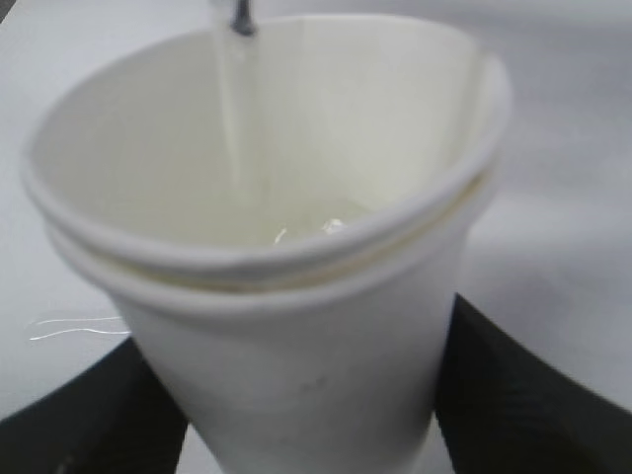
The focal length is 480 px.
How far is the surface at (572,204) from where the picture was taken? Measure in cm. Roughly is fine. Just the number.
Answer:
19
Taking 50 cm as the threshold, is the surface at (546,58) beyond it from the camera?
Answer:
No
Depth estimate for the surface at (587,315), please. Measure in cm. Roughly is fine. Just the number.
Answer:
17
Where along the depth axis is the surface at (492,218), counting from the camera? Measure in cm. Roughly is fine. Just the number.
Answer:
19
Is the surface at (596,134) less than 40 cm from the camera?
Answer:
Yes
